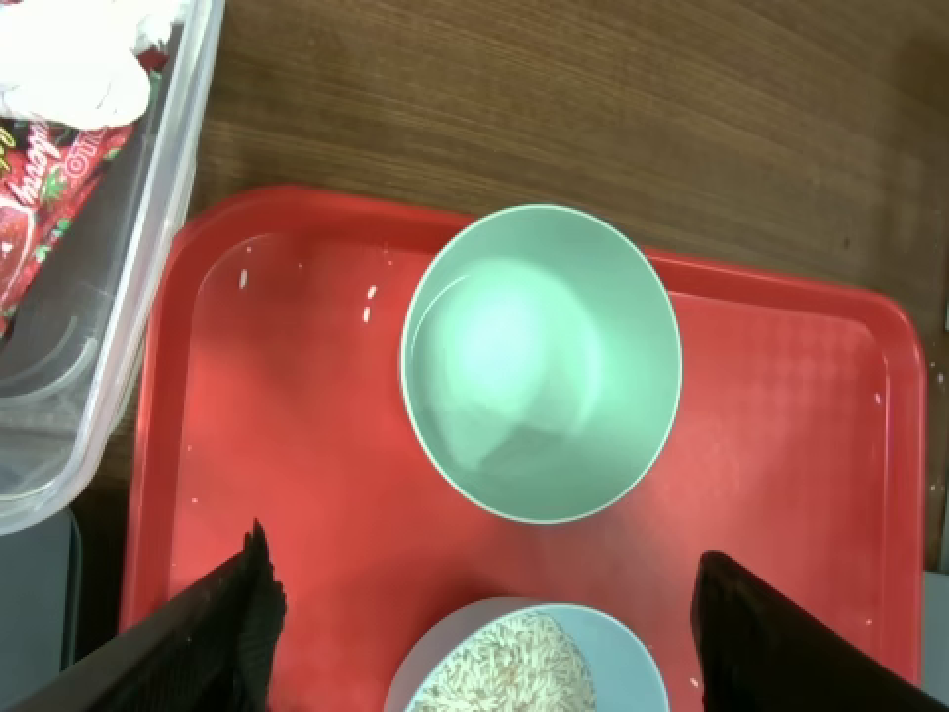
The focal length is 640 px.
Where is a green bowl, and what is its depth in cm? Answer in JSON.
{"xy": [540, 333], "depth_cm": 29.3}
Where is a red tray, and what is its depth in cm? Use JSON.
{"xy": [277, 445], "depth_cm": 24.7}
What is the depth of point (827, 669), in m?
0.061
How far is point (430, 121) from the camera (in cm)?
28.0
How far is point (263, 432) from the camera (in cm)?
24.5
